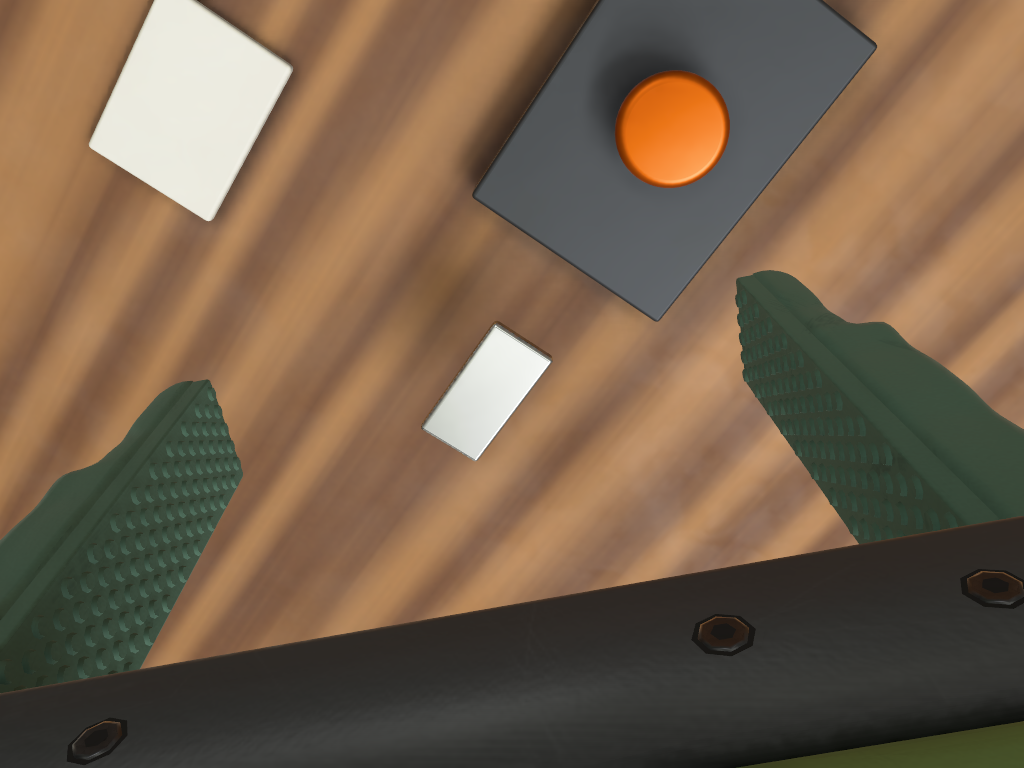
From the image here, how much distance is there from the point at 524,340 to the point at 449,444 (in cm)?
5.8

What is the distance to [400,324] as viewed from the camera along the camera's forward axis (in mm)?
414

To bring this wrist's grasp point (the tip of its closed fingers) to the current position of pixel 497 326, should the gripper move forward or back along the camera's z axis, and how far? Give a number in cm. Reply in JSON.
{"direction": "forward", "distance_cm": 17.2}

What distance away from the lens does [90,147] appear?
0.381 meters

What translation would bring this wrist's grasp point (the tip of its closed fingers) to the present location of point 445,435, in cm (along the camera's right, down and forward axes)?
(-2.2, 2.3, 19.3)

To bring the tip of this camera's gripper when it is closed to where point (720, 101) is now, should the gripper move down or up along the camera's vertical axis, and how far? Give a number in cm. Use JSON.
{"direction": "up", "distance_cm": 10.6}

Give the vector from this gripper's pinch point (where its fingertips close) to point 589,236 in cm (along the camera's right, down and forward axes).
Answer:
(4.0, -6.2, 18.7)

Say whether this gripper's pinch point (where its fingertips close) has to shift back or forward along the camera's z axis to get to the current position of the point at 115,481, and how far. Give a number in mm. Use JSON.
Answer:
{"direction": "back", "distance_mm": 42}

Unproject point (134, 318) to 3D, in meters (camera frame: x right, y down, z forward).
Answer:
(-0.181, -0.031, 0.418)

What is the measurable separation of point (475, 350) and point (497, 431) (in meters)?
0.038

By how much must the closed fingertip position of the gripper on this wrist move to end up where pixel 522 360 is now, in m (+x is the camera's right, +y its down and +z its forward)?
(0.011, -0.009, 0.177)

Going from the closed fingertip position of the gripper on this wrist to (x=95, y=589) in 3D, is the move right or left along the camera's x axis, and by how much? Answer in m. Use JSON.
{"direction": "left", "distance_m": 0.054}

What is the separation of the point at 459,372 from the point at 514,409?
0.093 feet

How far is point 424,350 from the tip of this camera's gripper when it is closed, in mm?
236

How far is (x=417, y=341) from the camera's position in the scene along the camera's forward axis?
0.417m

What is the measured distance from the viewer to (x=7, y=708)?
76 mm

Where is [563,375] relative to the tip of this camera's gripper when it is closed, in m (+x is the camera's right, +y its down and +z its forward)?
(0.032, -0.003, 0.236)

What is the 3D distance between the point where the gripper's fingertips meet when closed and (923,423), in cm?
9.6

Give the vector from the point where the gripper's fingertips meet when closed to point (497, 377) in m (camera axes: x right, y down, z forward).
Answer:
(0.001, -0.002, 0.181)

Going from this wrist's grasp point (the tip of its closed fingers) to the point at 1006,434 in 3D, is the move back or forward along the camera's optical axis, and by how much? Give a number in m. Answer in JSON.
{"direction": "back", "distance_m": 0.081}
